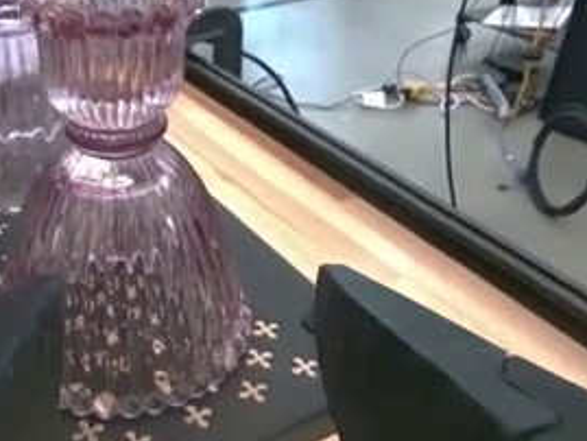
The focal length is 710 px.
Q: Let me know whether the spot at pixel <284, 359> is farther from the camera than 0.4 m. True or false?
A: False
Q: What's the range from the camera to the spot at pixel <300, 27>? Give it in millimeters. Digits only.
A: 3182
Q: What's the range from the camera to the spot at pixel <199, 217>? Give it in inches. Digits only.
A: 6
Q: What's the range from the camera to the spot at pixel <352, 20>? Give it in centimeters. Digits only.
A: 328
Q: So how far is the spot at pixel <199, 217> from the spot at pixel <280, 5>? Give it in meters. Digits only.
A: 3.36
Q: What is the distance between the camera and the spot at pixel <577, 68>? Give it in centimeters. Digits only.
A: 243
